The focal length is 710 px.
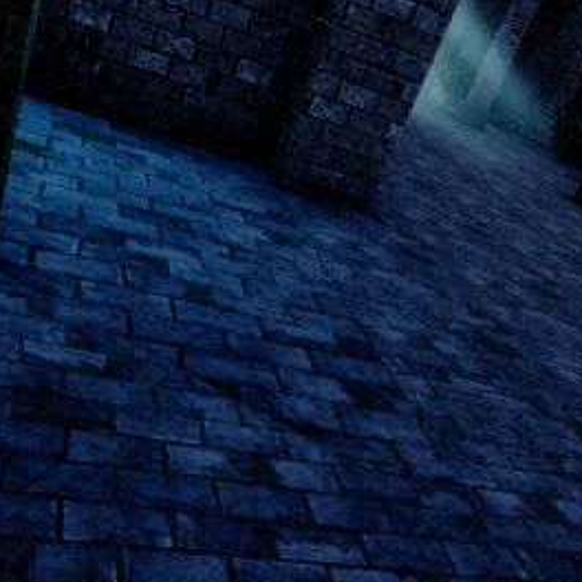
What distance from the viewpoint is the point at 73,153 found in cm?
549

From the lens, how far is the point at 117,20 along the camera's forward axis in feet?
20.3

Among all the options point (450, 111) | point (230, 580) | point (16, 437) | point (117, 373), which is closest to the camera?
point (230, 580)

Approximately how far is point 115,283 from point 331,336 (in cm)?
130

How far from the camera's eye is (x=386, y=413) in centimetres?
361

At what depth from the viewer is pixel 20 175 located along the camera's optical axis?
15.2 feet

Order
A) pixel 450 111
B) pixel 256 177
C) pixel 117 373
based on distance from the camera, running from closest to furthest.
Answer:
1. pixel 117 373
2. pixel 256 177
3. pixel 450 111

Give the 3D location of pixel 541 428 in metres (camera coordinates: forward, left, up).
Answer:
(4.11, -1.46, -0.82)

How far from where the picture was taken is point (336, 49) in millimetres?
6226

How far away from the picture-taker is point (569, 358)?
17.8 ft

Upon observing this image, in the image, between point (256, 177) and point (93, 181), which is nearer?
point (93, 181)

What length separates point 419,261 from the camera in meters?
6.25

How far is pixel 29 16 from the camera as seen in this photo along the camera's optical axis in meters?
3.05

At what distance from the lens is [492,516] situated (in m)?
3.10

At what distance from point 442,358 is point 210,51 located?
3627 mm

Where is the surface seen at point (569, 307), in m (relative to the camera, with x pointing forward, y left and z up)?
(6.73, -2.62, -0.19)

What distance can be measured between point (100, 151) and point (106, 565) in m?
4.30

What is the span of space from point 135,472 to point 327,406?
120 centimetres

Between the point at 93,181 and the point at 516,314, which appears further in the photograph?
the point at 516,314

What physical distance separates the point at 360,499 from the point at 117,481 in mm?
1013

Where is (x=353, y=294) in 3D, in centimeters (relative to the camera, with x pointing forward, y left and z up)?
(493, -43, -5)

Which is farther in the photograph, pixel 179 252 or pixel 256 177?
pixel 256 177

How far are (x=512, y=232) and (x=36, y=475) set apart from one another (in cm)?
755
